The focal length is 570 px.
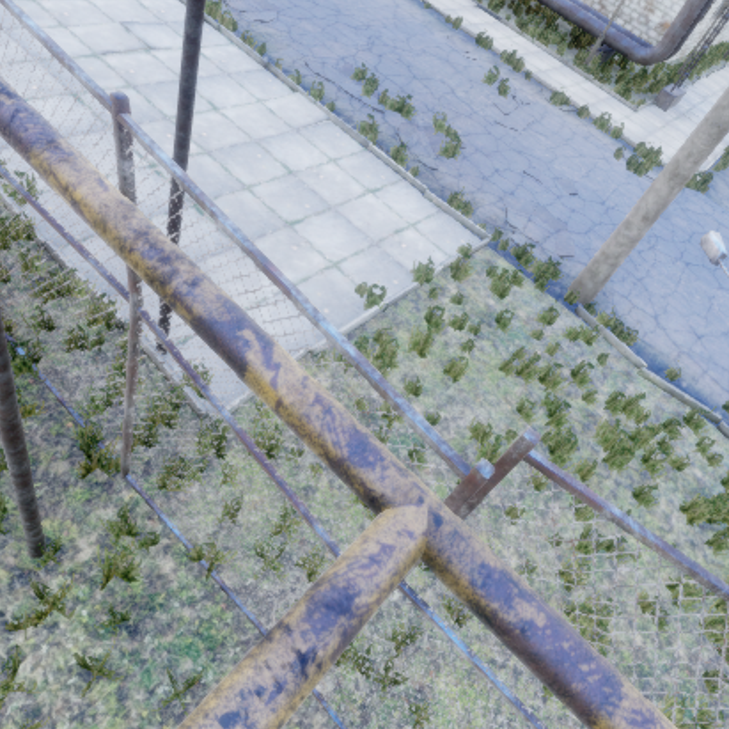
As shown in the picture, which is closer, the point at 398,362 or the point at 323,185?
the point at 398,362

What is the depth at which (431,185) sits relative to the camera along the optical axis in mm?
10808

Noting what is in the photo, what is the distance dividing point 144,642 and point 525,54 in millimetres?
19363

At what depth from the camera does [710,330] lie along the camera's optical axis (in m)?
10.7

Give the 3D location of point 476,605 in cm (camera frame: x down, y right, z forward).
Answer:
(51, 25, 127)

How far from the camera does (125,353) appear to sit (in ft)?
21.9

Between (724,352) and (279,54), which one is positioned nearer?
(724,352)

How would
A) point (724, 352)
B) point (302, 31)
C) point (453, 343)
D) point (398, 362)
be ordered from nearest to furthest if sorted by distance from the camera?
1. point (398, 362)
2. point (453, 343)
3. point (724, 352)
4. point (302, 31)

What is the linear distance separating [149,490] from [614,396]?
636 centimetres

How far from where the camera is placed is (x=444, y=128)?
11910 millimetres

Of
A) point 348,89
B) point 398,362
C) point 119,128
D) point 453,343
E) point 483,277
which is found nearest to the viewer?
point 119,128

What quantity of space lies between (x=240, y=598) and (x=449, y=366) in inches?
149

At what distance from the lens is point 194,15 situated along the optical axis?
12.6 ft

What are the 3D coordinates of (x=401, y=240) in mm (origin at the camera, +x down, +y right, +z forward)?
(-2137, 661, 9438)

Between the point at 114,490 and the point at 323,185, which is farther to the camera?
the point at 323,185

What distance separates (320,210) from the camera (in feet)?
30.4

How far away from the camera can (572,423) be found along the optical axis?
8.04 meters

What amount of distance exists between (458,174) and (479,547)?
11139 millimetres

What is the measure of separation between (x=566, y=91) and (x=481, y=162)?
617 cm

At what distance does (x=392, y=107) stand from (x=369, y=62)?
2.20 meters

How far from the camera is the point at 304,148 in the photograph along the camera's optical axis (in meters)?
10.2

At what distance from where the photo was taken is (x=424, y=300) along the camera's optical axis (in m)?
8.69

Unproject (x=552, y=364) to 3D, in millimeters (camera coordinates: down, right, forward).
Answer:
(-26, 2966, 8673)
